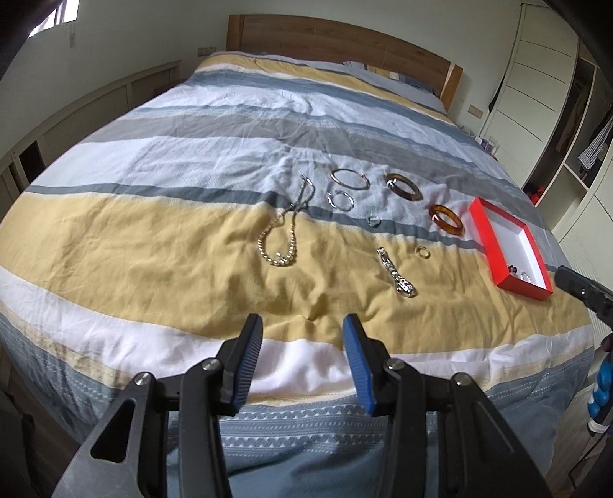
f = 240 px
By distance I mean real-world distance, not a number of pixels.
- est. distance the spot at (420, 305) to the spot at (470, 134): 234 centimetres.
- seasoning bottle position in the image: Seasoning bottle not found.
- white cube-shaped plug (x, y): Not in the image.
